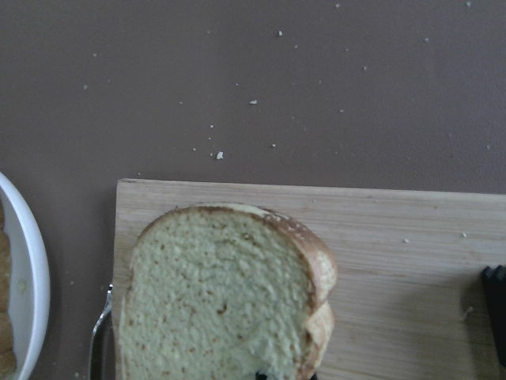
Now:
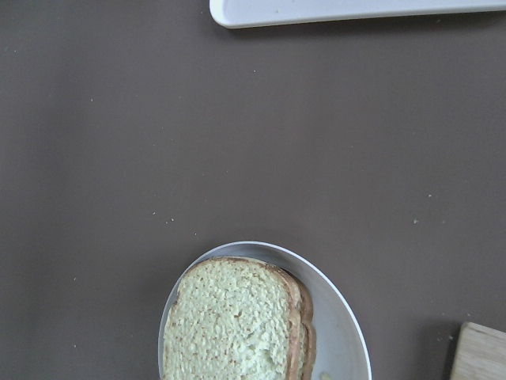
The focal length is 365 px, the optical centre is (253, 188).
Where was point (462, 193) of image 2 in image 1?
[121, 46]
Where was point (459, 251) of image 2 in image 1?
[125, 109]
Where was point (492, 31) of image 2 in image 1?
out of view
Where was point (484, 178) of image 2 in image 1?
[138, 25]
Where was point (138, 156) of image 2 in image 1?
out of view
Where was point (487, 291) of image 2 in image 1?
[151, 145]
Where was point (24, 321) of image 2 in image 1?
out of view
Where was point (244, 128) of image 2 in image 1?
out of view
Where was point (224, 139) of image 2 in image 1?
out of view
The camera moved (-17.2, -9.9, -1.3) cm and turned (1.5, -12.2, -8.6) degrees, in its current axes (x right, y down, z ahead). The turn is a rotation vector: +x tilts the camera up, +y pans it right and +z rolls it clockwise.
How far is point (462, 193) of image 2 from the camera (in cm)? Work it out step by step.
Same point in image 1: (121, 46)
Lens distortion: small
Corrected for the turn = (121, 46) rotated by (-1.5, 12.2, 8.6) degrees = (225, 52)
Parallax in x = 225 - 462 = -237 px
Pixels from centre = 225 - 253 = -28 px
Depth = (focal length · move right - pixels from centre · move ahead) / parallax = (365 · (-17.2) - (-28) · (-1.3)) / (-237) = (-6278 - 36.4) / (-237) = -6314.4 / (-237) = 26.6 cm
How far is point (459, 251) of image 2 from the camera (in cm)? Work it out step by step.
Same point in image 1: (125, 109)
Lens distortion: small
Corrected for the turn = (125, 109) rotated by (-1.5, 12.2, 8.6) degrees = (219, 111)
Parallax in x = 219 - 459 = -240 px
Pixels from centre = 219 - 253 = -34 px
Depth = (focal length · move right - pixels from centre · move ahead) / parallax = (365 · (-17.2) - (-34) · (-1.3)) / (-240) = (-6278 - 44.2) / (-240) = -6322.2 / (-240) = 26.3 cm
